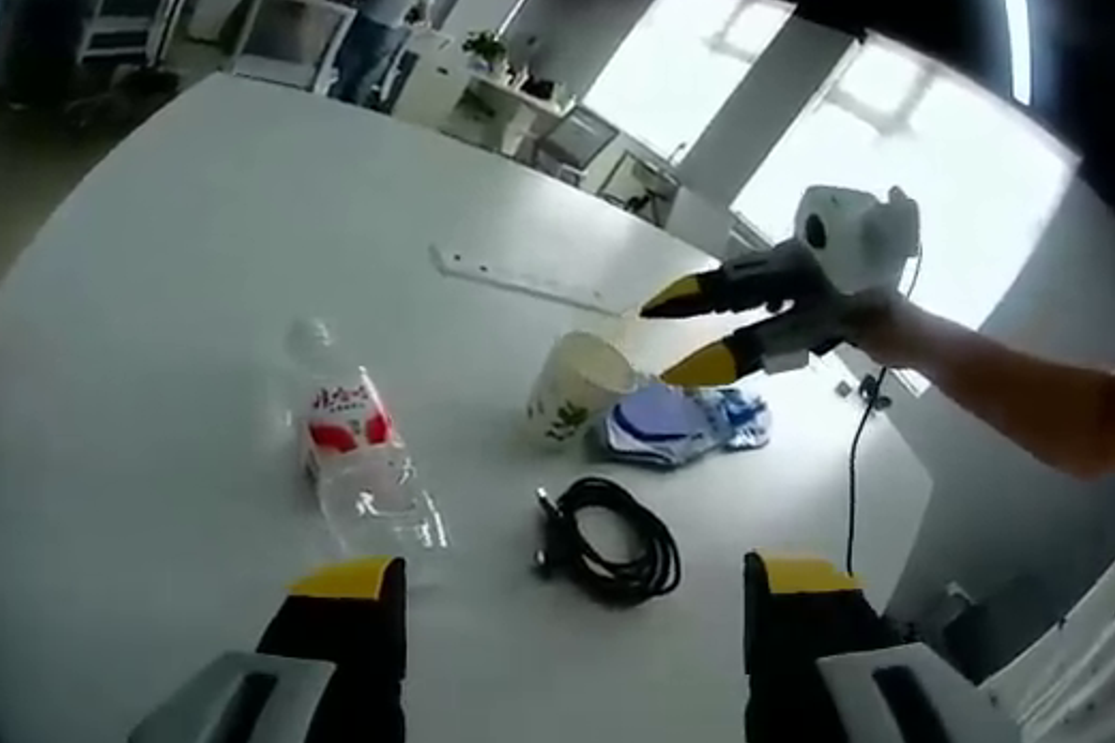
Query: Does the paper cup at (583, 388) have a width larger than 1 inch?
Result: Yes.
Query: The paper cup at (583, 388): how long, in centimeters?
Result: It's about 9.3 centimeters long.
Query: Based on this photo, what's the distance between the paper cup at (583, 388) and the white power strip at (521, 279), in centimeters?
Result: Just about 28.1 centimeters.
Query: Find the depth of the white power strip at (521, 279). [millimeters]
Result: Looks like 565 millimeters.
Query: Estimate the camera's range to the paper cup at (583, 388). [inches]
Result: Estimated at 12.8 inches.
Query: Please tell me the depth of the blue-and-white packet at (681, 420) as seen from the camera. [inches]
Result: 19.6 inches or so.
